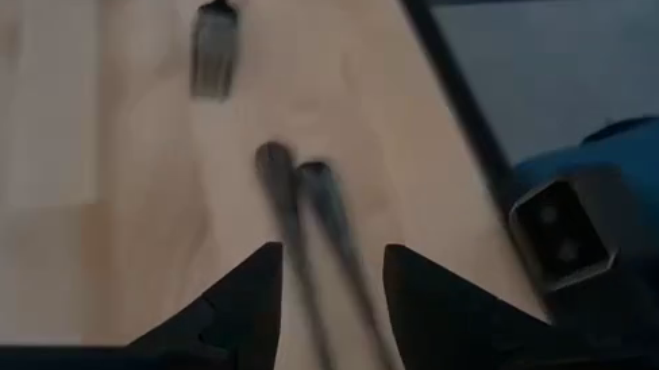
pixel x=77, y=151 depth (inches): 8
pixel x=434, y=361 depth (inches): 3
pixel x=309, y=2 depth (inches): 12
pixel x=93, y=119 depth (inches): 9
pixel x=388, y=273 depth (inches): 4
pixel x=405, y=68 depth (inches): 11
